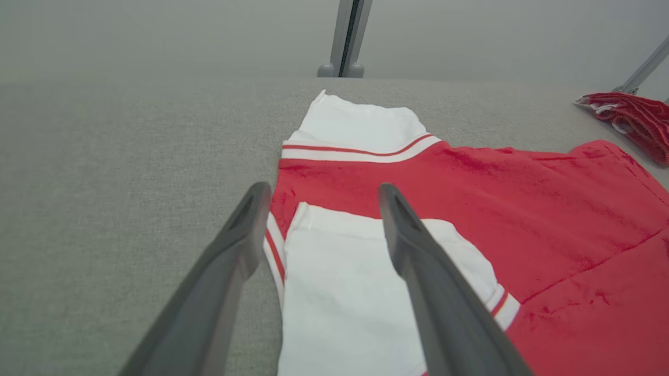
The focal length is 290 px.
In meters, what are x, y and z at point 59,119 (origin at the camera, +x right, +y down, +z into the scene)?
(-0.267, -0.065, 0.261)

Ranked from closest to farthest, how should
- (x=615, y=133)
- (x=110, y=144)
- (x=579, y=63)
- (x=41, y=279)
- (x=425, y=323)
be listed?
(x=425, y=323), (x=41, y=279), (x=110, y=144), (x=615, y=133), (x=579, y=63)

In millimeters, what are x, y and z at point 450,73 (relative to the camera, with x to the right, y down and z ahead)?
(318, -316, 759)

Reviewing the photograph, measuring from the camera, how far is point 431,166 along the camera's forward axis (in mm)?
265

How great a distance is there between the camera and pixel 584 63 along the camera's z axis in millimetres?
829

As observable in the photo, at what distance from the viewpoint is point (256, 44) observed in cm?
57.6

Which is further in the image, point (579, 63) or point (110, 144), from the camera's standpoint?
point (579, 63)

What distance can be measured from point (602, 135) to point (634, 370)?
33.2 centimetres

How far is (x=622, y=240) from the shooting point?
0.237m

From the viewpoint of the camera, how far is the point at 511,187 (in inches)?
10.18

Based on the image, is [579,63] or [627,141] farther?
[579,63]

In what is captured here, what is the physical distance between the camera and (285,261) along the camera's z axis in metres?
0.195

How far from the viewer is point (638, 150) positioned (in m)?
0.371

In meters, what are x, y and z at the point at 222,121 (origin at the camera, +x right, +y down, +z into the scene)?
(-0.114, -0.068, 0.284)

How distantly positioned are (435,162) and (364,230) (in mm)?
105

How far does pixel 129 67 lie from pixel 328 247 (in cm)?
60.6

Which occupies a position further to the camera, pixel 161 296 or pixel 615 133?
pixel 615 133

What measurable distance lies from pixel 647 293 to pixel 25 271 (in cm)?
43.1

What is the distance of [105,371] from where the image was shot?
0.483ft

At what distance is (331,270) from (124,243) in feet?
0.461

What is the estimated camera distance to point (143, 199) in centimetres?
21.3

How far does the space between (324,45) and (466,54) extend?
1.277ft

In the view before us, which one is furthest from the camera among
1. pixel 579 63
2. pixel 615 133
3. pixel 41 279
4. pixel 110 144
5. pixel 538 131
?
pixel 579 63
